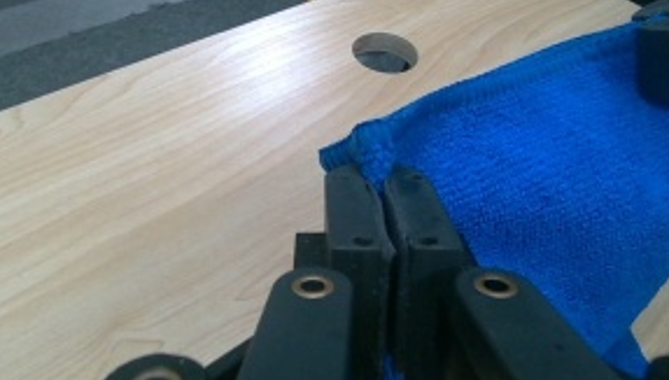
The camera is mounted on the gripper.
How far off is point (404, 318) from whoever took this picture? 0.081 meters
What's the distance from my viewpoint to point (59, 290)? 0.234 meters
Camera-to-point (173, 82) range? 0.330 meters
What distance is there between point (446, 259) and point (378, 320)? 0.014 meters
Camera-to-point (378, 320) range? 0.081 meters
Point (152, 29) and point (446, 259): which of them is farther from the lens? Point (152, 29)
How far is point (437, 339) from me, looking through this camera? 0.081 meters
